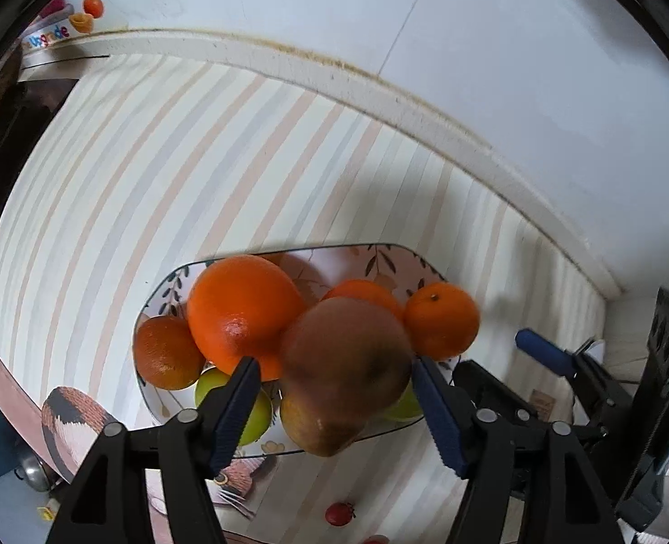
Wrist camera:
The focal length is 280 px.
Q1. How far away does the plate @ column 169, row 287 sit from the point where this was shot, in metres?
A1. ~0.187 metres.

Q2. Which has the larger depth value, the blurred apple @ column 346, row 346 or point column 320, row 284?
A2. Point column 320, row 284.

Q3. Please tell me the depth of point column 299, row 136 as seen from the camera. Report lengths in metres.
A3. ~0.254 metres.

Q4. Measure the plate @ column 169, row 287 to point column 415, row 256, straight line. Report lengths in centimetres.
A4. ~20.0 centimetres.

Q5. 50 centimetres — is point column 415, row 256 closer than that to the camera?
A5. Yes.

